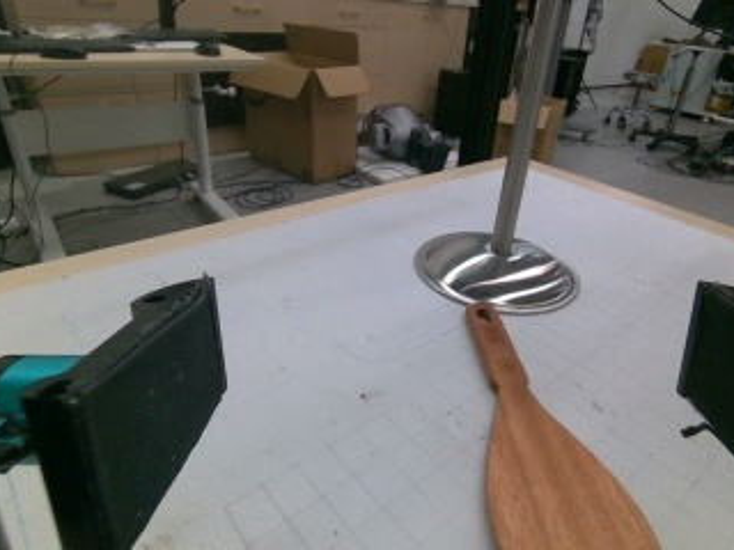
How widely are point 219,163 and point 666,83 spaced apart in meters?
3.19

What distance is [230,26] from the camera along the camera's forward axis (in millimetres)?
2385

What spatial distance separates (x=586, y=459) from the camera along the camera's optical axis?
257 mm

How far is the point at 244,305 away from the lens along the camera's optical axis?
0.39 m

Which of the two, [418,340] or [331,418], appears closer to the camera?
[331,418]

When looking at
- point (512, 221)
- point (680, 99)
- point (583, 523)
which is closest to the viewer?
point (583, 523)

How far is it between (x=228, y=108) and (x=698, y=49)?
3.10 meters

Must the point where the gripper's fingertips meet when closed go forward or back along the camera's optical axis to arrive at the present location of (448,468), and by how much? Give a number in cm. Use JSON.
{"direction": "forward", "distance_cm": 14.9}

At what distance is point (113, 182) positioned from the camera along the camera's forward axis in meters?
2.21

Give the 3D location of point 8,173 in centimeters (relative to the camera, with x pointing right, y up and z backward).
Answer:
(-155.1, 44.3, -225.8)

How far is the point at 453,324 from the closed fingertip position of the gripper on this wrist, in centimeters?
26.9

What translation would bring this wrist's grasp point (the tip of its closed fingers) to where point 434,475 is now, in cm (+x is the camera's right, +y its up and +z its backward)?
(1.8, -9.7, -14.5)

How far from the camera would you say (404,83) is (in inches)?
122.51

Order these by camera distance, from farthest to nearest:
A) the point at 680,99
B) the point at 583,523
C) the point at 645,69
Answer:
the point at 645,69 → the point at 680,99 → the point at 583,523

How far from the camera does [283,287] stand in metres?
0.41

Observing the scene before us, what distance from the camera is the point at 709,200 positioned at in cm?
258.4

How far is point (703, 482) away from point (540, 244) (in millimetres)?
288

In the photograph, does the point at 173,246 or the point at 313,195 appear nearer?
the point at 173,246

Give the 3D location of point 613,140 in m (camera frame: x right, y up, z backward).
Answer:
(1.832, 0.997, -3.565)

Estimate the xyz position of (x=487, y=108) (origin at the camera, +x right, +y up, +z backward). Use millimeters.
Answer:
(400, 551, -1623)

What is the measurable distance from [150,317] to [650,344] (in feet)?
1.25

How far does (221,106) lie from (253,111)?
167mm

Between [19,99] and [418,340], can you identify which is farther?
[19,99]

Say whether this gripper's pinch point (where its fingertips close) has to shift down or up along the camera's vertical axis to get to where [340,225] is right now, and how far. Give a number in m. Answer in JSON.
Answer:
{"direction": "up", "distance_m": 0.059}

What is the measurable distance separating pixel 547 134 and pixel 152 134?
74.56 inches

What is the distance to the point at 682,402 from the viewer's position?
30.8 centimetres

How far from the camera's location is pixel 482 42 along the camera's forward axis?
1558 millimetres
